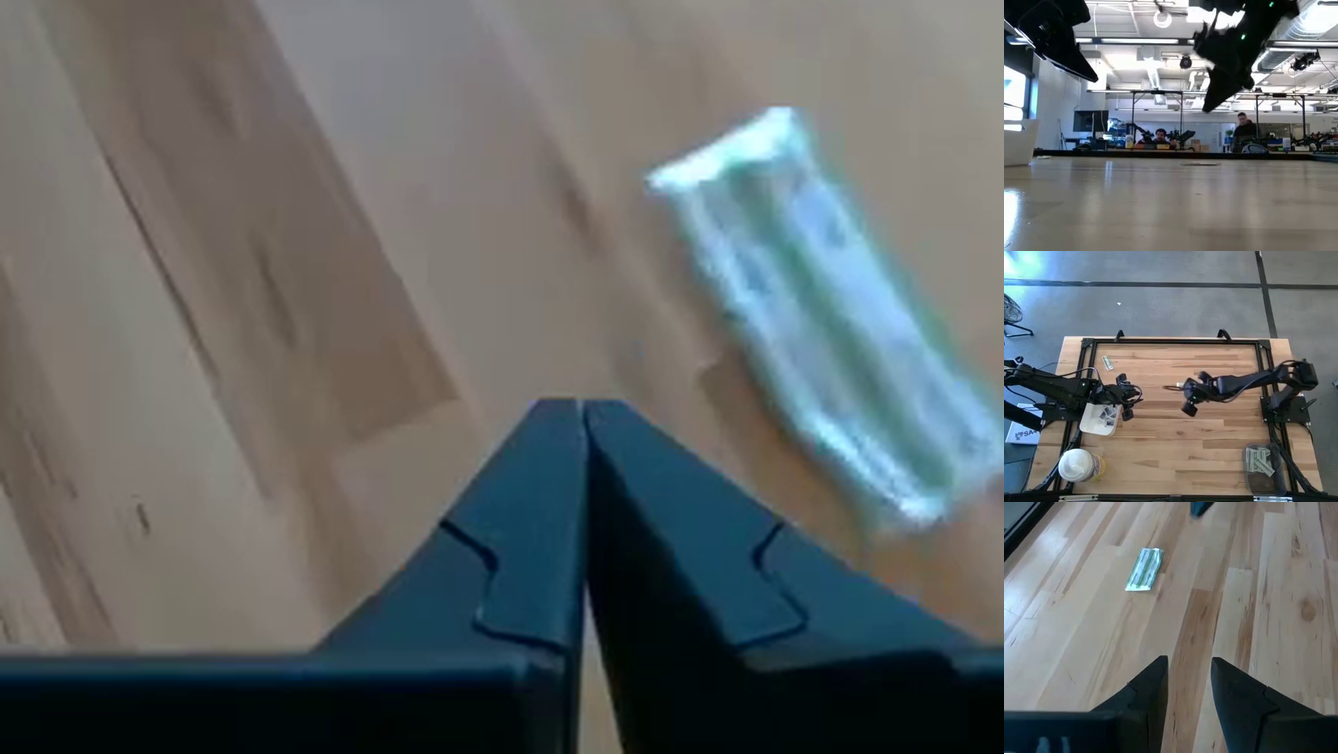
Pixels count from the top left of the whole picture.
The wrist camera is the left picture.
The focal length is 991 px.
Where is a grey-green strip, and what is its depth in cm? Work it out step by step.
Position in the image: (838, 316)
Endpoints: (706, 143), (956, 505)
Span in the image = √((956 − 706)² + (505 − 143)²) = 440 px
Actual span ≈ 9.2 cm
Depth = focal length × actual span ÷ span in the image = 991 × 9.2 ÷ 440 = 20.7 cm
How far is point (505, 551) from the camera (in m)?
0.070
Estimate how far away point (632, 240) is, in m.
0.213
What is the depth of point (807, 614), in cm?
6.1
